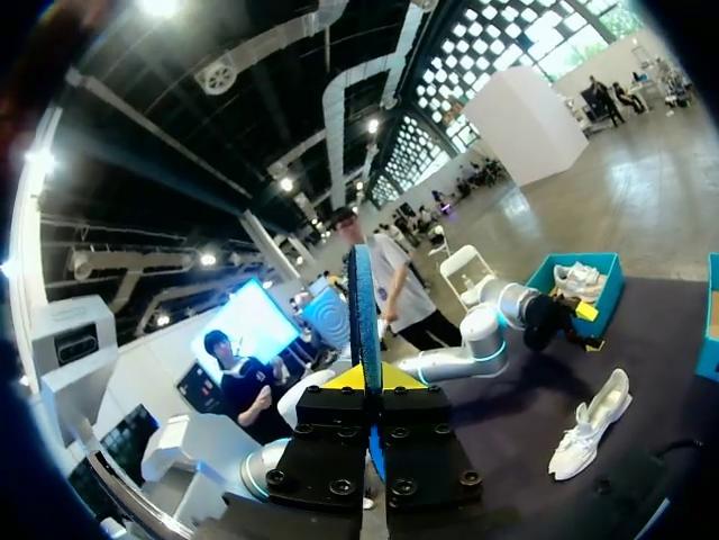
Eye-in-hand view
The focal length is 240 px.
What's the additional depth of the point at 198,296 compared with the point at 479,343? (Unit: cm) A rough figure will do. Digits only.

465

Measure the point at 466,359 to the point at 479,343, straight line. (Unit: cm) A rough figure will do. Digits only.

6

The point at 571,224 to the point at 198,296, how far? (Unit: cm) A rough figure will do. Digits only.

813

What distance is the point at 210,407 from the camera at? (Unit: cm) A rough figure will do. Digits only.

192

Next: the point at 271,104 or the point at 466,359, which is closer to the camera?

point at 466,359

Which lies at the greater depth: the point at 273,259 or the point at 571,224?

point at 273,259

